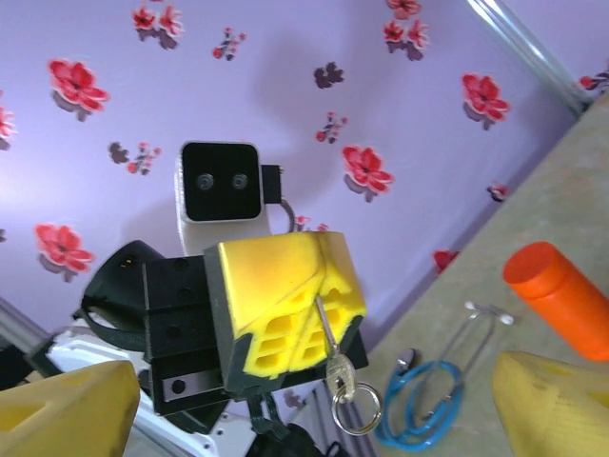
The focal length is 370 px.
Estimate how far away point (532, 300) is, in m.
0.319
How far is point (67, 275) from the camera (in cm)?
68.9
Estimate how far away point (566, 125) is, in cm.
74.4
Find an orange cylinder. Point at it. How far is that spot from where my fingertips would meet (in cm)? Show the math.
Where the fingertips would meet: pixel (314, 374), depth ≈ 9.3 cm
Orange cylinder: pixel (557, 294), depth ≈ 30.5 cm
Ahead = object depth - fingertip depth = 30.5 - 9.3 = 21.2 cm
Right of the fingertips ≈ 20.6 cm
Down from the fingertips ≈ 1.8 cm
Distance = √(ahead² + right² + down²) = √(21.2² + 20.6² + 1.8²) = 29.6 cm
